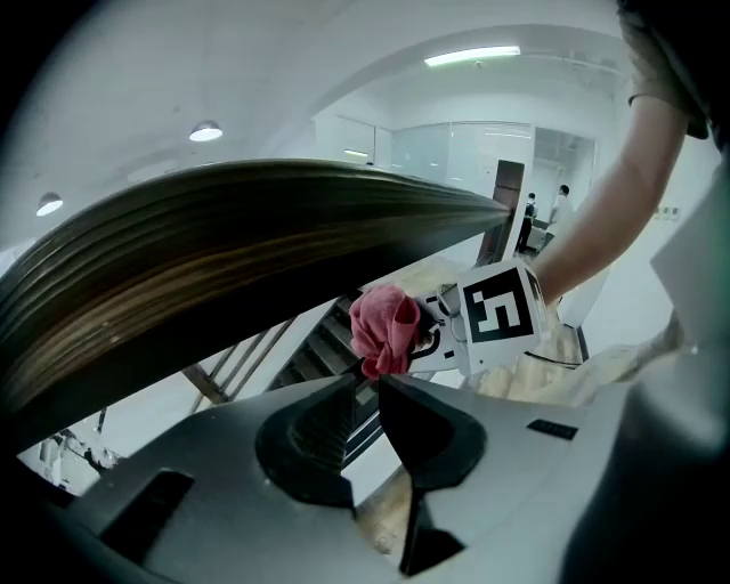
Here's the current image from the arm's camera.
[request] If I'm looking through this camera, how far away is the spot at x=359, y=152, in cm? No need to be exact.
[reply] about 274 cm
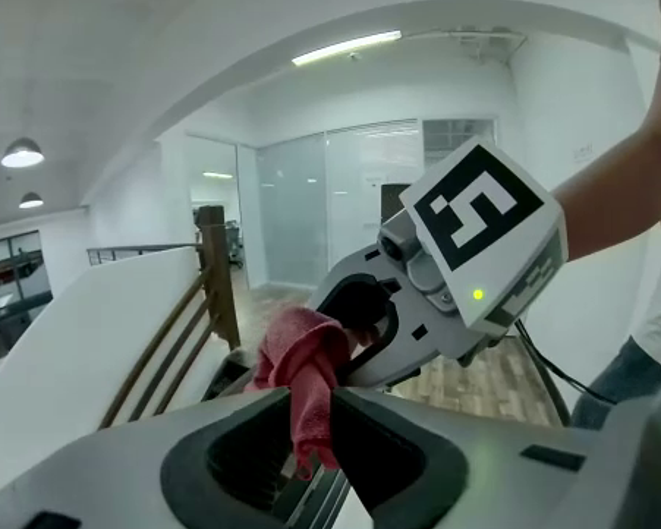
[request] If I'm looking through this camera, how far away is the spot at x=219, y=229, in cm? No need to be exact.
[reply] about 167 cm
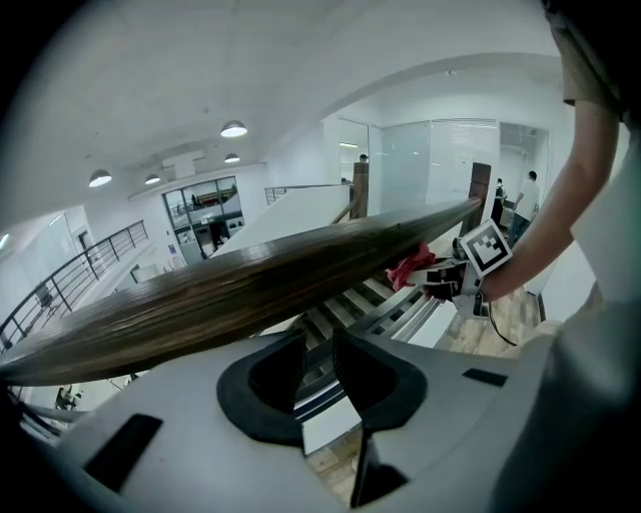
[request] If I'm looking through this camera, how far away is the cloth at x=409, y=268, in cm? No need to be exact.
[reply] about 25 cm
